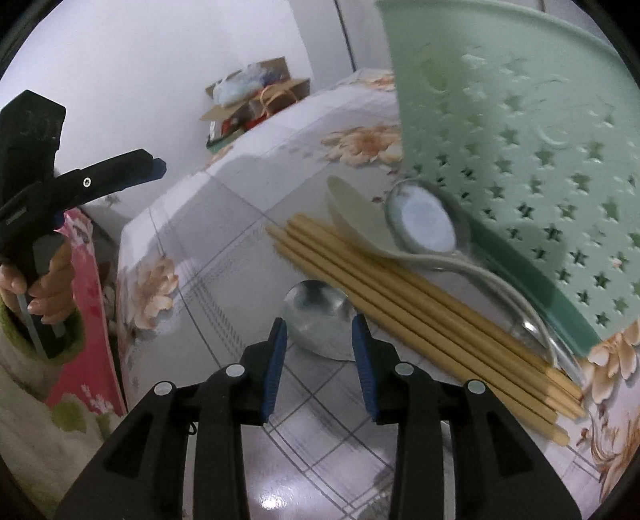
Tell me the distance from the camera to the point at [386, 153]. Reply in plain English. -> I'd estimate 21.5 cm.
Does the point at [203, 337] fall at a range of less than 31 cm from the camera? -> Yes.
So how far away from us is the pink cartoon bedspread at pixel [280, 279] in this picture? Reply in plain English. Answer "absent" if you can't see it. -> absent
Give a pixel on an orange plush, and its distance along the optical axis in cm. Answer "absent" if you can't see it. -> absent
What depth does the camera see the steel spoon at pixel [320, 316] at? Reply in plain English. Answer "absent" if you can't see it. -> 13.0 cm.
